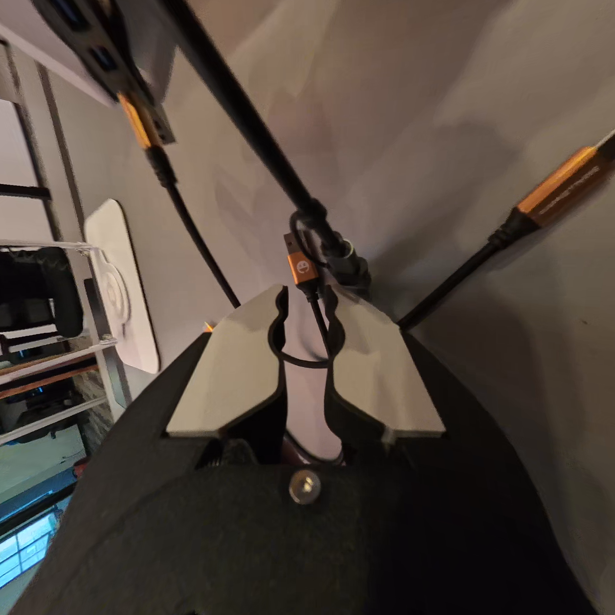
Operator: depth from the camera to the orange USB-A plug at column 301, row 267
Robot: 5.6 inches
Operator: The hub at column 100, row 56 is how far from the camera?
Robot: 3.1 inches
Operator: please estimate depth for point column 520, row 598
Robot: 1.5 inches
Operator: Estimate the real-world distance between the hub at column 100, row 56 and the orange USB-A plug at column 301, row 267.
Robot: 4.1 inches
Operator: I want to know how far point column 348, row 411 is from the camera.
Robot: 2.6 inches
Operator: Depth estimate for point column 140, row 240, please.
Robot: 11.6 inches
